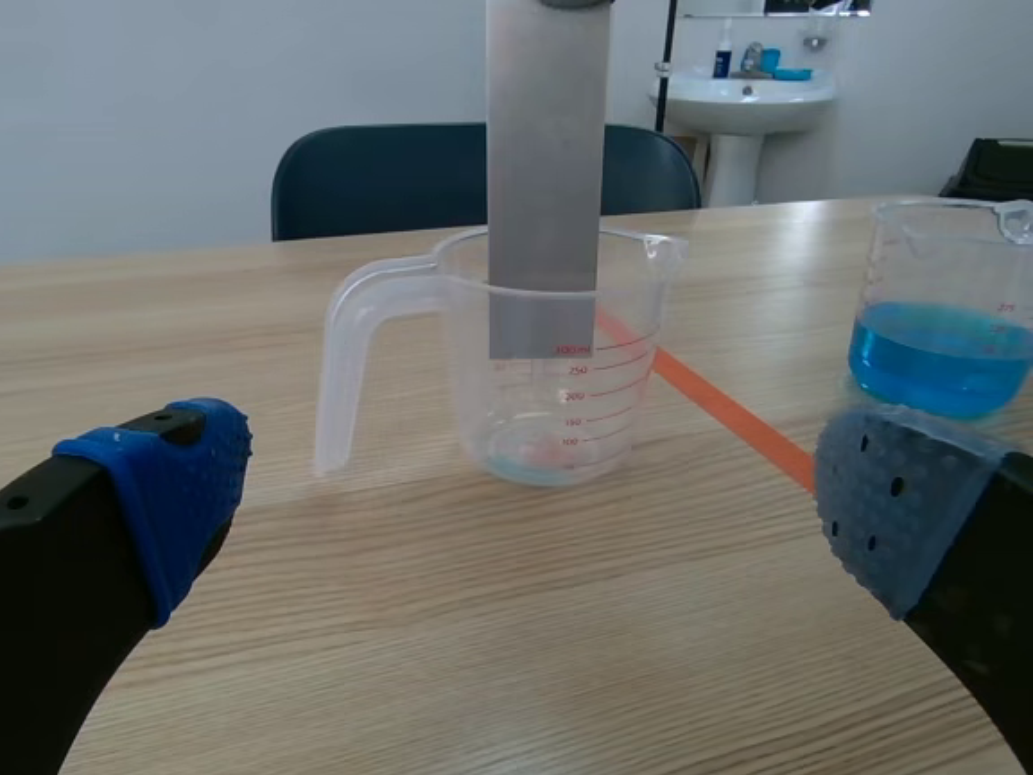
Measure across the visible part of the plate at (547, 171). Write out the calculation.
True size: about 4.2 cm
Opposite edges: (486, 180), (601, 180)
Size in the image = 601 - 486 = 115 px
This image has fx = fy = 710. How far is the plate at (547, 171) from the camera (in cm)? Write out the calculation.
Depth = focal length * true size / size in the image = 710 * 4.2 / 115 = 25.9 cm
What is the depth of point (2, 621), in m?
0.066
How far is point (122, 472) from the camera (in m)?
0.083
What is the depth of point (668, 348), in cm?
40.4
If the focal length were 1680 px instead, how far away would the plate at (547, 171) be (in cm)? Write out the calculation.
Depth = focal length * true size / size in the image = 1680 * 4.2 / 115 = 61.4 cm
